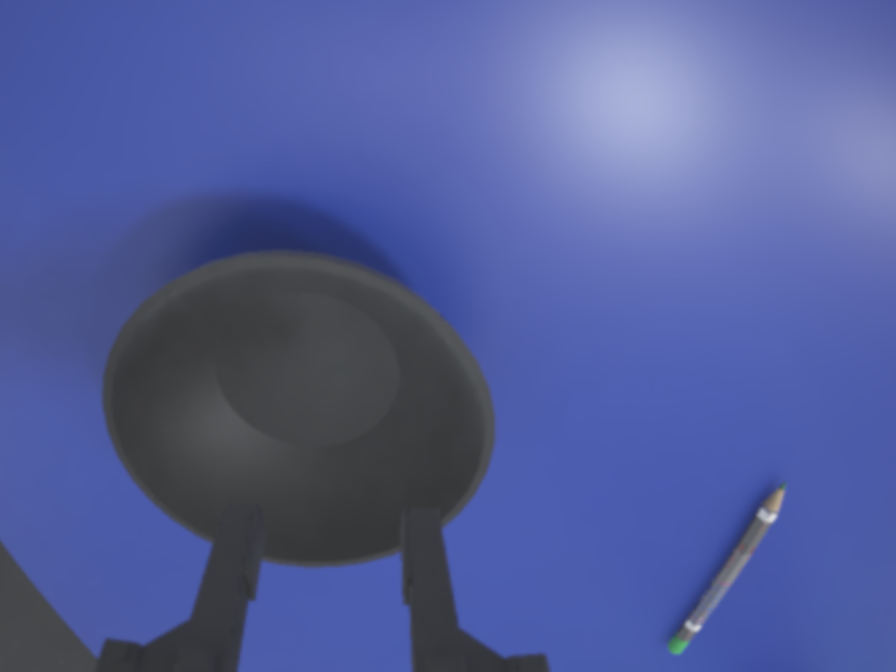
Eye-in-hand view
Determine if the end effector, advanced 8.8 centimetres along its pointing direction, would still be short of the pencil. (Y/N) N
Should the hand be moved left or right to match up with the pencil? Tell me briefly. My answer: right.
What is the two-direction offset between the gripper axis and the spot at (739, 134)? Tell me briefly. Roughly 12.3 centimetres to the right and 6.8 centimetres up.
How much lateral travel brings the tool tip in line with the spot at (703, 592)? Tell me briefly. Estimate: 17.4 centimetres to the right.
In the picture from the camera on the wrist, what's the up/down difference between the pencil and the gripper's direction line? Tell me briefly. Go 13.5 centimetres down.
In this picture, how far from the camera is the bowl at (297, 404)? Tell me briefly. About 21.8 centimetres from the camera.
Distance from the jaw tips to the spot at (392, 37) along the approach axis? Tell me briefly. Approx. 8.6 centimetres.
